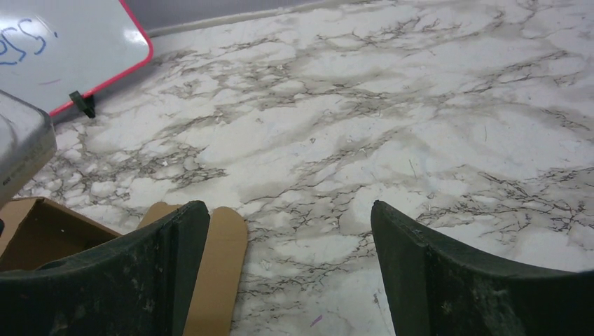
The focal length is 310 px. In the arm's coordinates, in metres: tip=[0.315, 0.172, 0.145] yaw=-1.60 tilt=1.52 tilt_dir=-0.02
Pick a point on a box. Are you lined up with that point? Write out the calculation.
Box: pixel (48, 232)
Where the gripper would land, going straight down: (330, 286)
Gap right in the image ≈ -0.236 m
Gap up in the image ≈ 0.041 m
Image right, in the arm's axes = (cos(yaw), sin(yaw)) = (cos(-1.60), sin(-1.60)) = (-0.029, -1.000)
Image up, in the arm's axes = (-sin(yaw), cos(yaw)) = (1.000, -0.029)
Move = gap right × image right + gap up × image up = -0.236 × (-0.029, -1.000) + 0.041 × (1.000, -0.029) = (0.048, 0.235) m
New position = tip + move = (0.315, 0.172) + (0.048, 0.235) = (0.363, 0.407) m
Length of the move = √(0.048² + 0.235²) = 0.240 m
Lined up (within 0.02 m)? 0.240 ≥ 0.02, so no
